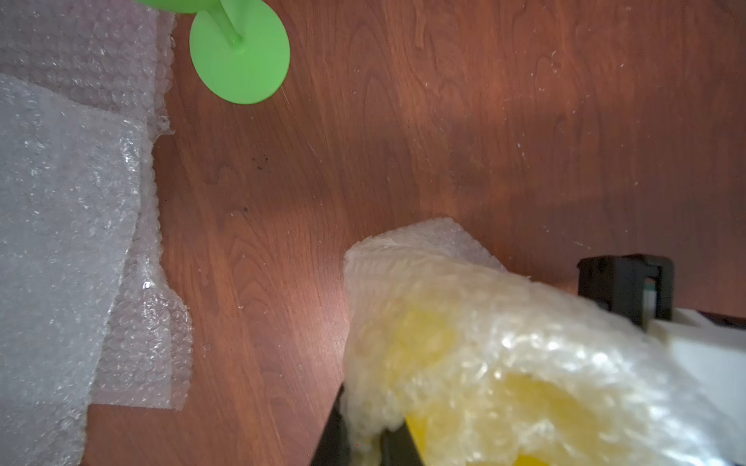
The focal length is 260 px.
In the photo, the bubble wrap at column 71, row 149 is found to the left of the gripper.
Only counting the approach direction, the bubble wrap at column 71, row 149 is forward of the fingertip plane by 13.5 centimeters.
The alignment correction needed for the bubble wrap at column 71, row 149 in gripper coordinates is 21.6 centimeters left and 5.7 centimeters up.
